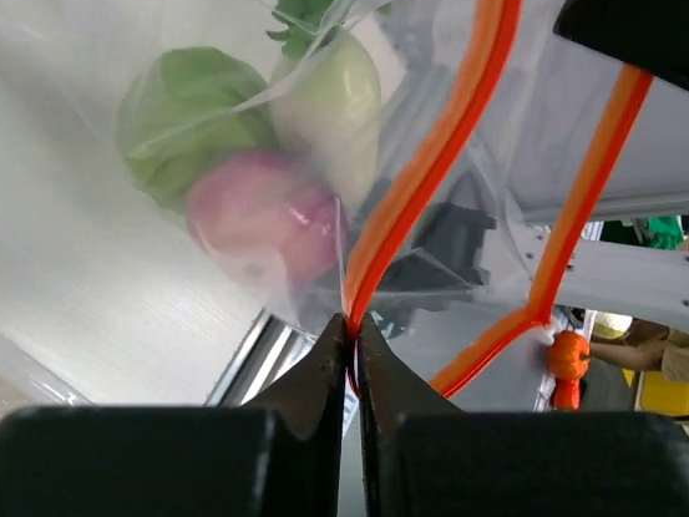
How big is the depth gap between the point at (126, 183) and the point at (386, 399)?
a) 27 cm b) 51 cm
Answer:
a
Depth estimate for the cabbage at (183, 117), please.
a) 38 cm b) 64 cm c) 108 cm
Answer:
a
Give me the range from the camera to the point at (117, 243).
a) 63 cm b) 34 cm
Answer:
b
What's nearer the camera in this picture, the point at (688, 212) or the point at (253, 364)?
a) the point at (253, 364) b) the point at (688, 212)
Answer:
a
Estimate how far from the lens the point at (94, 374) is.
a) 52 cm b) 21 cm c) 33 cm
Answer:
c
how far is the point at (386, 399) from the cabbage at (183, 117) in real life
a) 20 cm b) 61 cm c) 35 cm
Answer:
c
